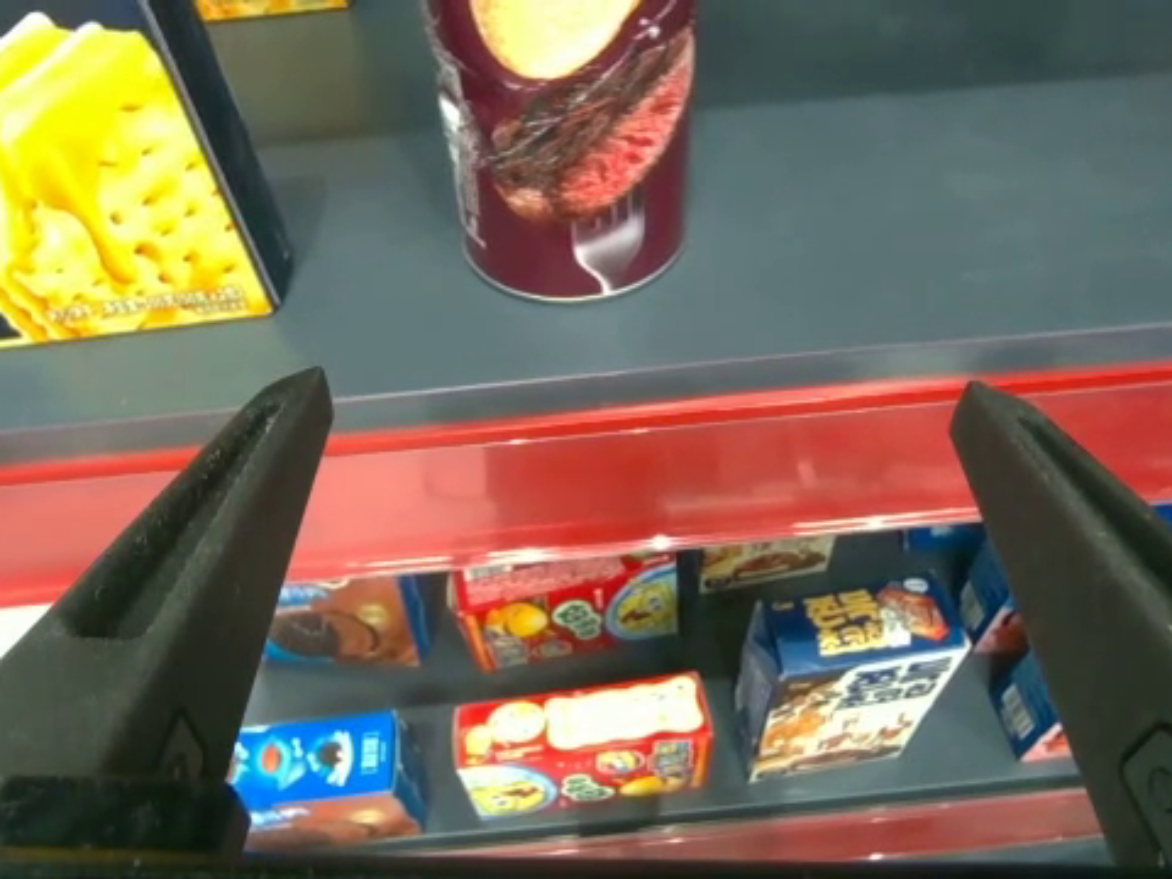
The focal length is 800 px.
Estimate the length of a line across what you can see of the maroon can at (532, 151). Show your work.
Real size ≈ 5.9 cm
Edge pixels: (450, 151), (684, 151)
Size in pixels = 684 − 450 = 234 px
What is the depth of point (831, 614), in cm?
42.3
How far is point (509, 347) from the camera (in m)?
0.21
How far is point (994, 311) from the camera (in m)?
0.21
